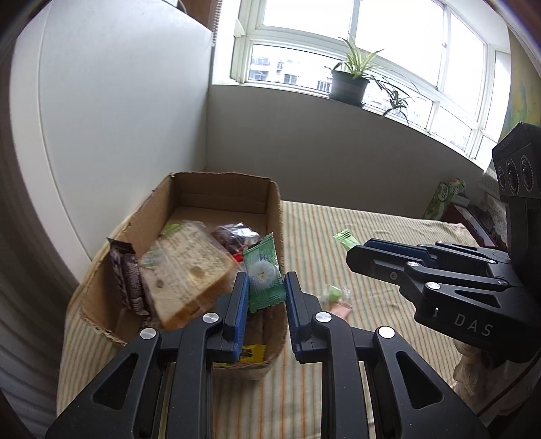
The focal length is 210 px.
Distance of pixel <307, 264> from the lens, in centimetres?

26.8 cm.

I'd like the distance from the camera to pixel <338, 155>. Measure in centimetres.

About 72.6 cm from the camera.

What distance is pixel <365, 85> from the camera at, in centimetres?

Looks like 56.7 cm.

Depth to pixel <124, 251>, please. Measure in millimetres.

Estimated at 154 mm.

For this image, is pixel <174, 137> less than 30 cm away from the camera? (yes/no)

no

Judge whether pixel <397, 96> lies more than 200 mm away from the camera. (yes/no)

yes

